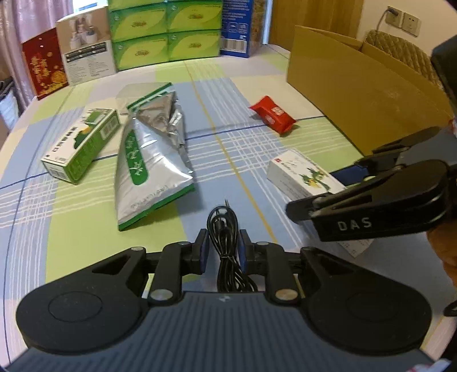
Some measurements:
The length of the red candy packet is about 0.06 m.
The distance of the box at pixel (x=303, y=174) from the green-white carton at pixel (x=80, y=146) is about 0.25 m.
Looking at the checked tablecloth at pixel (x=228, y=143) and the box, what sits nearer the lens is the box.
